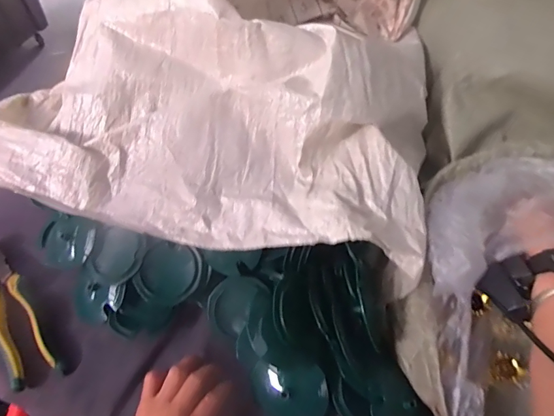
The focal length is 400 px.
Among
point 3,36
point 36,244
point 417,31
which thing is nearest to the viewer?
point 36,244

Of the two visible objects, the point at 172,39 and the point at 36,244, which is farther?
the point at 36,244

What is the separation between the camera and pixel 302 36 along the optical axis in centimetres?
41.3

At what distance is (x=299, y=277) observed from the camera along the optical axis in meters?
0.397

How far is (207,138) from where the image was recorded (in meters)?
0.399

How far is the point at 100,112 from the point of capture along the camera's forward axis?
43.2 centimetres

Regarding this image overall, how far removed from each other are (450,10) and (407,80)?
0.196 m

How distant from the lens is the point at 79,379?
0.403 m

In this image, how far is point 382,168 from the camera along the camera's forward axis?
15.57 inches

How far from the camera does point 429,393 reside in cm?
37.5

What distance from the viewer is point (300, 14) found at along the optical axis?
1.745ft

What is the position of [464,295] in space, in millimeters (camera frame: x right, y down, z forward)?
(174, 82, 388)

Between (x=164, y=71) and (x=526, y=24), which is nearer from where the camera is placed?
(x=164, y=71)

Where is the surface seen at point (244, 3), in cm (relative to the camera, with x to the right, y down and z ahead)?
(-3.8, -23.7, 46.2)

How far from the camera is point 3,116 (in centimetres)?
46.3

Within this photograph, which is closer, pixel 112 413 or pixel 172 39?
pixel 112 413

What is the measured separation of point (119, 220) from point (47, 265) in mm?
151

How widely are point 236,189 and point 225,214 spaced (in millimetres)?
30

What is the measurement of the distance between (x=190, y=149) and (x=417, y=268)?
9.52 inches

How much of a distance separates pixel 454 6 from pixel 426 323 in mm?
432

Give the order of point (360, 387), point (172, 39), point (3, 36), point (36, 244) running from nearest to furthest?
point (360, 387)
point (172, 39)
point (36, 244)
point (3, 36)

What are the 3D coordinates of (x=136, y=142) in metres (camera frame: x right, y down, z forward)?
(-0.146, -0.067, 0.404)

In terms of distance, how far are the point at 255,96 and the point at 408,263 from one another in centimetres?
21.2
